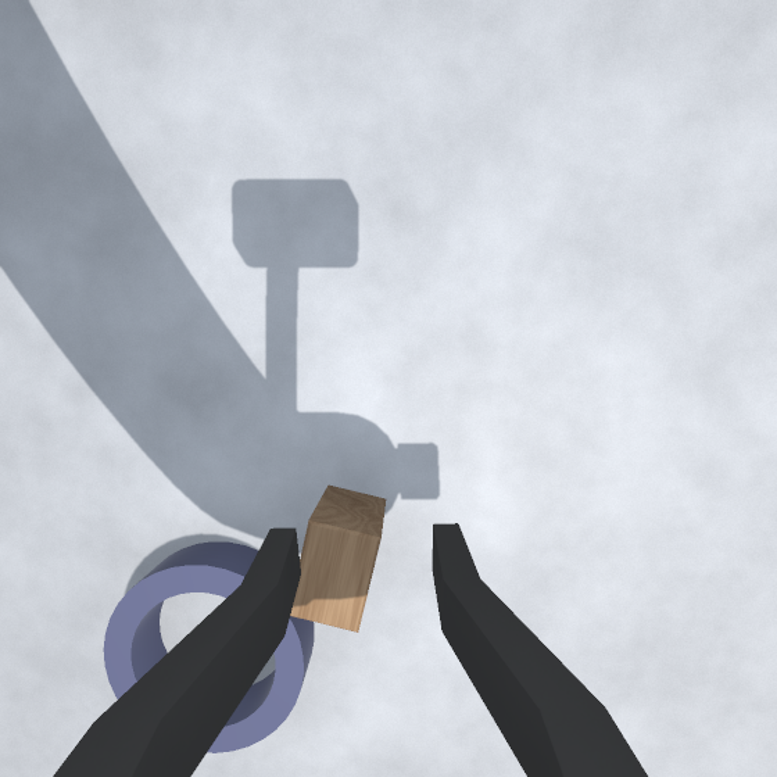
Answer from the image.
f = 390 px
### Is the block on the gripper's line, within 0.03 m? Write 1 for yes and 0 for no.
1

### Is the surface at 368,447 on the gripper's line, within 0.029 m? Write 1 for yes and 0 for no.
1

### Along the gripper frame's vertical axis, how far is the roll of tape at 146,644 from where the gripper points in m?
Down: 0.093 m

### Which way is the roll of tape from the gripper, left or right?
Left

